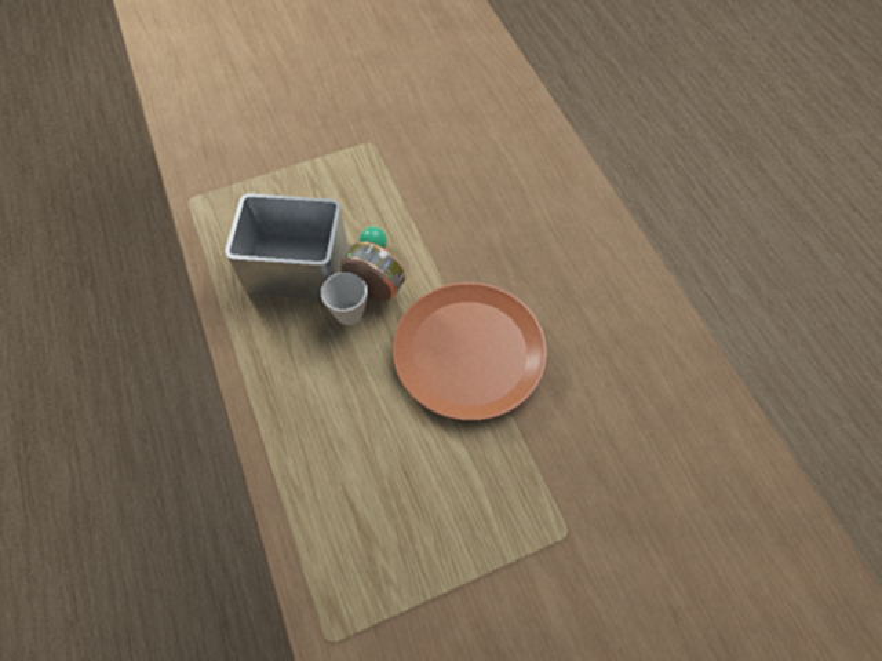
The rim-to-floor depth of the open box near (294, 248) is 0.084 m.
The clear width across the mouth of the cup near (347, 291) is 0.055 m.
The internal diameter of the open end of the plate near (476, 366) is 0.192 m.
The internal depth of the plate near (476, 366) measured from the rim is 0.013 m.
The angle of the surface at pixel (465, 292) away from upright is 58°.
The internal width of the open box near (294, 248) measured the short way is 0.095 m.
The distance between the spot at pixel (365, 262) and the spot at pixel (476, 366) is 0.194 m.
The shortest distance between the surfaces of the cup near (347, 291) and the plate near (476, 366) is 0.050 m.
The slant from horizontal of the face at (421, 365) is 2°.
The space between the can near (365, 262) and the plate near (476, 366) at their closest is 0.023 m.
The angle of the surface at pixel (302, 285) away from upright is 0°.
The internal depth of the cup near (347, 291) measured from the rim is 0.056 m.
